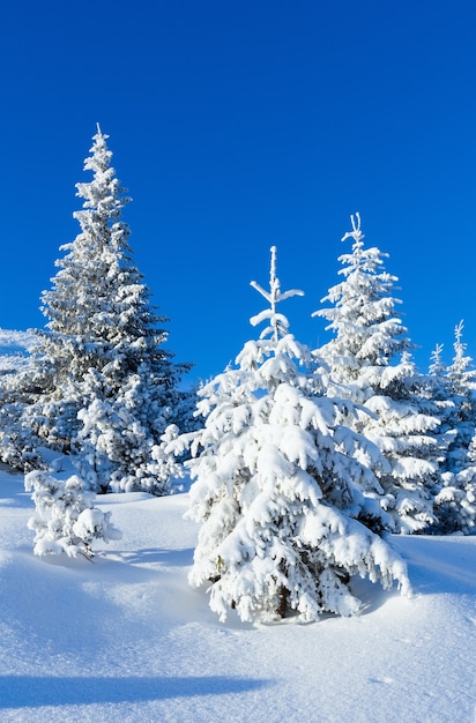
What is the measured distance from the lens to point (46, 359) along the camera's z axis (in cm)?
2128

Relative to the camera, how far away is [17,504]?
12.2 meters

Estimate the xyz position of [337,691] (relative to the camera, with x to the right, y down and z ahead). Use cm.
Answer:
(90, 298, 468)

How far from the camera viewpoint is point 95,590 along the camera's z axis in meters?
6.88

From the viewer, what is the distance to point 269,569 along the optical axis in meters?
6.22

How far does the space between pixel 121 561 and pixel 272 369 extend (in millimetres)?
4035

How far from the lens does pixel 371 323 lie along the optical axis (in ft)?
57.7

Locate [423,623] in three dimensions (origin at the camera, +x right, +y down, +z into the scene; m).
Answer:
(2.11, 2.98, 5.90)

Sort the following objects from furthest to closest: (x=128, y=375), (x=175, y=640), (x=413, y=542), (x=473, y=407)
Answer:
(x=473, y=407) > (x=128, y=375) > (x=413, y=542) > (x=175, y=640)

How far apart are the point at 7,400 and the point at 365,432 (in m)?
14.2

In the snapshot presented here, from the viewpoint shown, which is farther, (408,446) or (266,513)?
(408,446)

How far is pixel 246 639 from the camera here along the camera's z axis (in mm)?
6102

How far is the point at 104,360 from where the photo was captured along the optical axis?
21.1 m

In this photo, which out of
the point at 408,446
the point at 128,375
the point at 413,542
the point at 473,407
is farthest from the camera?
the point at 473,407

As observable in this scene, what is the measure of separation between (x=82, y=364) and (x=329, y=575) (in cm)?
1671

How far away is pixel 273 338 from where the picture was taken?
753cm

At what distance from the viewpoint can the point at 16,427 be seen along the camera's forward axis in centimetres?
1856

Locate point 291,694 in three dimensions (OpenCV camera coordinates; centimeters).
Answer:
(48, 301, 467)

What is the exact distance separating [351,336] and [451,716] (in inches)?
537

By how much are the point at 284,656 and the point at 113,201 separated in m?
21.2

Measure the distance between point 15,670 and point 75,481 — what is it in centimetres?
358

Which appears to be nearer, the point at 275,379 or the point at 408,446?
the point at 275,379

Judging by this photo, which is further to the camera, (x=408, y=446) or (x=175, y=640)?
(x=408, y=446)
